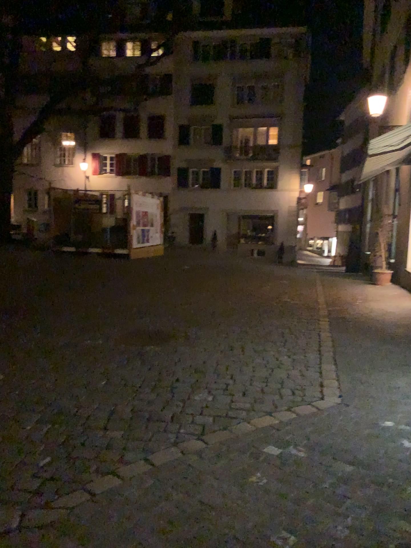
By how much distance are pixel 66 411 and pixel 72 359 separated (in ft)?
3.77

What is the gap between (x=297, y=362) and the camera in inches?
179

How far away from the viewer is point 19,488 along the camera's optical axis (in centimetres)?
244

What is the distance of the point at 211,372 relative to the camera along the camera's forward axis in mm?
4258

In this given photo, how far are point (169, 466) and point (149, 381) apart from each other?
4.57 feet

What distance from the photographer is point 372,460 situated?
2717 millimetres

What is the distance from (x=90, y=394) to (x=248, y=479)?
1.67m

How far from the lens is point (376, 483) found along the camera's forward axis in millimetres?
2482

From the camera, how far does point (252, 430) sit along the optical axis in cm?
312

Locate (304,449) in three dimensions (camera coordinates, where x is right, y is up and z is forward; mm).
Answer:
(624, -1140, 2854)

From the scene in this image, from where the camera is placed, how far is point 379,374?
4160mm

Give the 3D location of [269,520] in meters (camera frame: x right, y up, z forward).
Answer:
(0.32, -1.22, 2.20)

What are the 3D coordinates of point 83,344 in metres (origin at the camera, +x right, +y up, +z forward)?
(-1.33, -0.84, 4.98)

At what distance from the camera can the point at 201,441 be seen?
9.71ft

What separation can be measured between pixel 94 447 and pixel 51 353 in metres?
2.00

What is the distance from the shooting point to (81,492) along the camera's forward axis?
7.93ft
